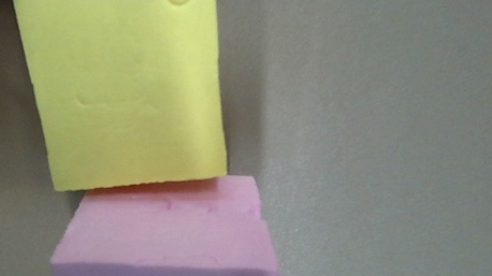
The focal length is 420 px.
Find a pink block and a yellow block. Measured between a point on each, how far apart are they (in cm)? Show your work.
Pink block: at (165, 271), depth: about 11.3 cm
Yellow block: at (123, 49), depth: about 12.3 cm
Gap across the image: about 6.4 cm
Depth gap = 12.3 - 11.3 = 1.0 cm
Distance = sqrt(gap across the image^2 + depth gap^2) = sqrt(6.4^2 + 1.0^2) = 6.5 cm
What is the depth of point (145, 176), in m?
0.14
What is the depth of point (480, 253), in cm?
20.6
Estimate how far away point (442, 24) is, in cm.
17.6
